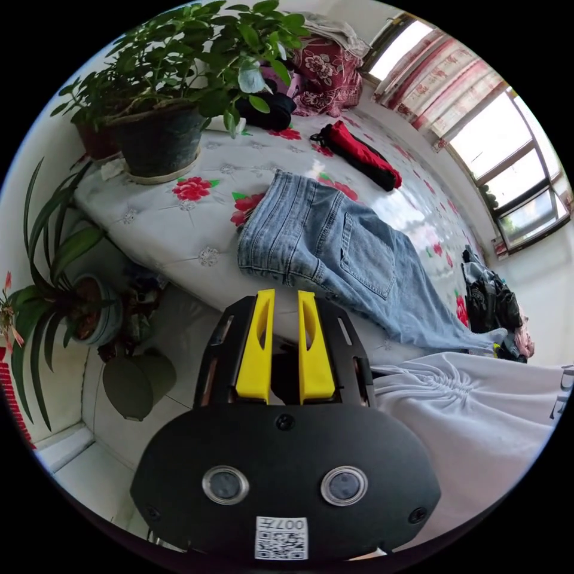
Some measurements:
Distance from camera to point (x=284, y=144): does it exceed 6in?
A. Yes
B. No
A
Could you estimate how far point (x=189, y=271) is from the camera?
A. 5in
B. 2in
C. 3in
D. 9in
D
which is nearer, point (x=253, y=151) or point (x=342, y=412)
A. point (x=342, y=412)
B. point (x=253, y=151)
A
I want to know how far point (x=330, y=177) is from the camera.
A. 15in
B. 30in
A
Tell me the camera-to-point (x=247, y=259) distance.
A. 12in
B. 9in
B
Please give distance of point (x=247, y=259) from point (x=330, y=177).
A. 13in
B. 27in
A
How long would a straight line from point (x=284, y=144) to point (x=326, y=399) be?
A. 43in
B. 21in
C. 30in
B
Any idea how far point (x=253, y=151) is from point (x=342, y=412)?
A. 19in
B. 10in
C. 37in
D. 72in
A
